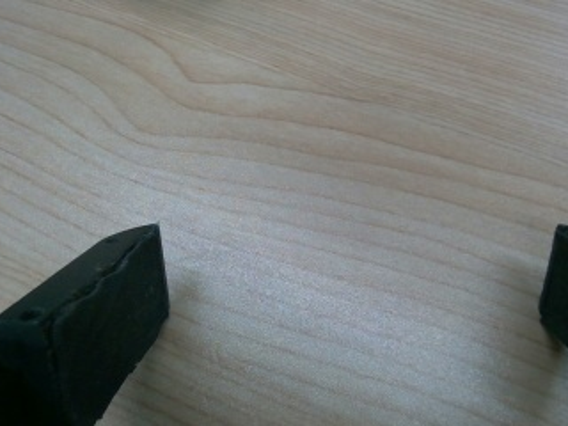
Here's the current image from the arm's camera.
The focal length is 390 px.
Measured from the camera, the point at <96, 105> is 0.133 m away.
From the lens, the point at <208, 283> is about 0.101 m away.
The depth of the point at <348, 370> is 0.088 m.
